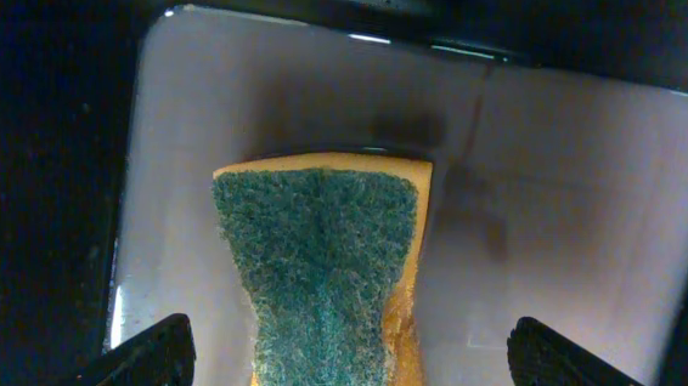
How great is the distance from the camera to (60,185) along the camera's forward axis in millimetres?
107

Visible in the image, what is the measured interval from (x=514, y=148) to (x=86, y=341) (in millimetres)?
147

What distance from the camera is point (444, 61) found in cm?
11.3

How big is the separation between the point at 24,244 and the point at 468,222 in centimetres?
12.0

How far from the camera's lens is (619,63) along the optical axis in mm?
101

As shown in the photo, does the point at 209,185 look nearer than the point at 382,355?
No

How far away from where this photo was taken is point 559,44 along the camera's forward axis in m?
0.10

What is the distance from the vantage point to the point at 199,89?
122mm

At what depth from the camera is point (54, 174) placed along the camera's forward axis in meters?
0.10

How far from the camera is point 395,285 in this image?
0.09 m

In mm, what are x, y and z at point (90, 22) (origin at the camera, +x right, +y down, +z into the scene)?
(-67, -45, 105)

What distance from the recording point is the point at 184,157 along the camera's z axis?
125 mm

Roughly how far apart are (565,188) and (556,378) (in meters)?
0.06

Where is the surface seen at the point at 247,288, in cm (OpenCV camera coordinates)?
(-2.4, 2.4, 9.9)

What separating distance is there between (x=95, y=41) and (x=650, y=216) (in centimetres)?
16.3

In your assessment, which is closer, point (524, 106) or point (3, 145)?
point (3, 145)

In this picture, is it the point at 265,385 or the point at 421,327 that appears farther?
the point at 421,327

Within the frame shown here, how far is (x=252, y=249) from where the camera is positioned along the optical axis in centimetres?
9.7

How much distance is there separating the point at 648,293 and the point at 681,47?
6.9 cm

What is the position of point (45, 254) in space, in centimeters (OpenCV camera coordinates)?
(-8.1, 1.7, 10.7)
